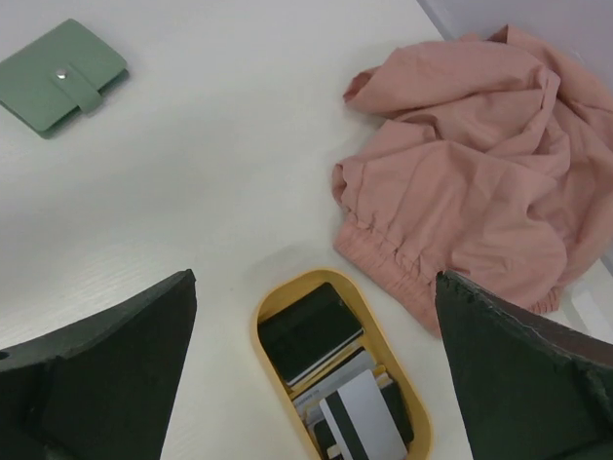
farther target (the credit cards at x=312, y=331, the surface at x=181, y=28) = the surface at x=181, y=28
d_depth(the surface at x=385, y=140, the surface at x=65, y=369) = 0.357 metres
the credit cards at x=312, y=331 → the oval tray at x=271, y=305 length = 0.043 metres
more distant of the surface at x=514, y=387 / the surface at x=359, y=249 = the surface at x=359, y=249
the oval tray at x=271, y=305 depth value = 0.375 metres
viewer distance to the surface at x=19, y=154 = 0.371 metres
